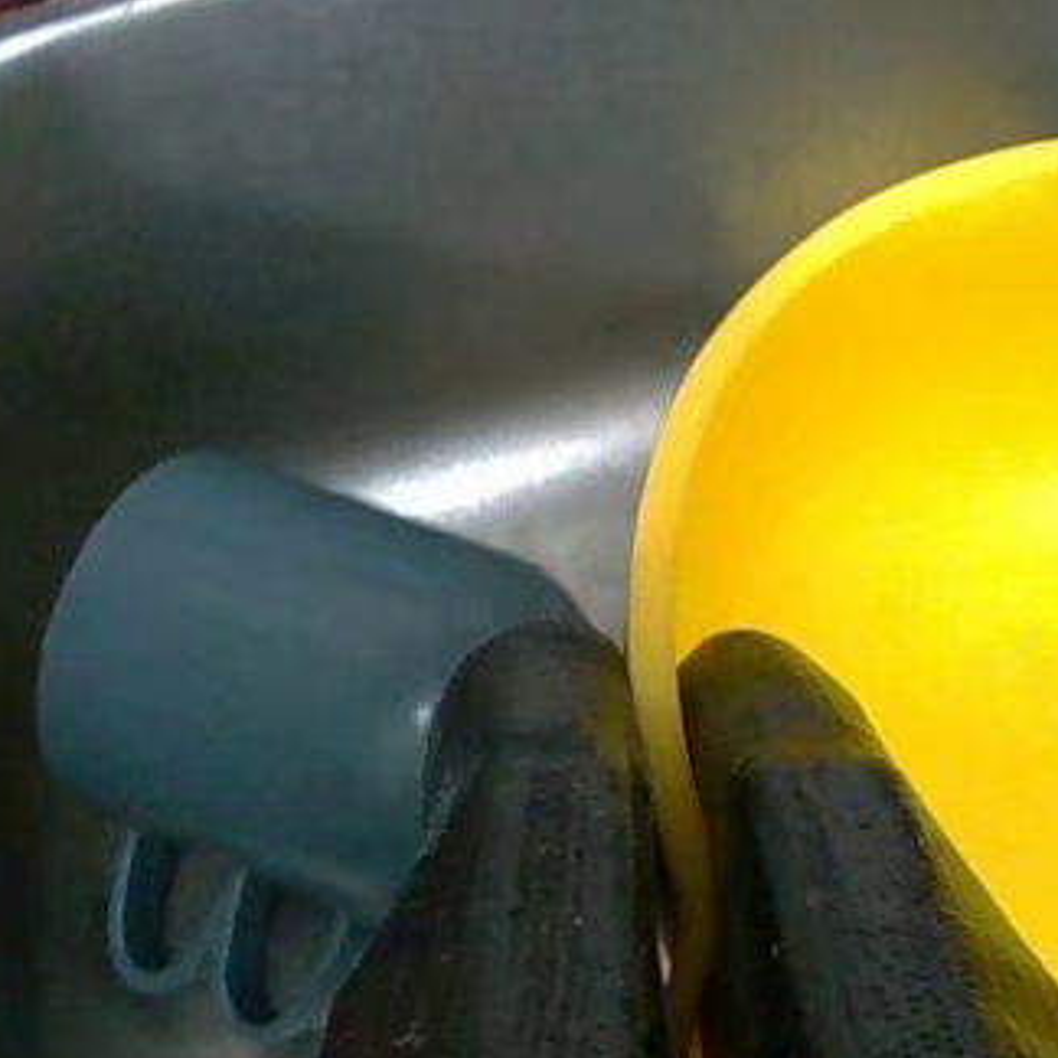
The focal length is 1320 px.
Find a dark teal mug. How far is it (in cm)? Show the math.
Location: (259, 690)
Endpoints: (105, 924), (384, 510)
Apparent span = sqrt((384 - 105)**2 + (924 - 510)**2) = 499 px
Actual span ~ 10.0 cm
Distance from the camera = focal length * actual span / apparent span = 1320 * 10.0 / 499 = 26.5 cm
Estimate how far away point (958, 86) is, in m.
0.290
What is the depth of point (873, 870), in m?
0.067
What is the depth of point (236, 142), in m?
0.257
